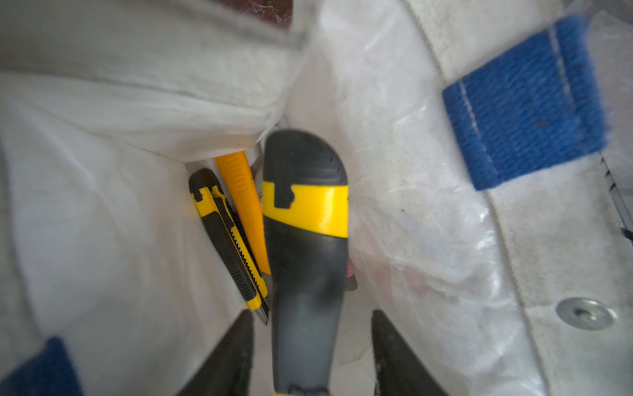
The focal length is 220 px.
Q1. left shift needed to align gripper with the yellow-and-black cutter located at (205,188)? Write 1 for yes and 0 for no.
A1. 1

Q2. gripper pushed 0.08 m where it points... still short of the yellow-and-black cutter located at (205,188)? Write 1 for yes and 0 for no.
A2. 1

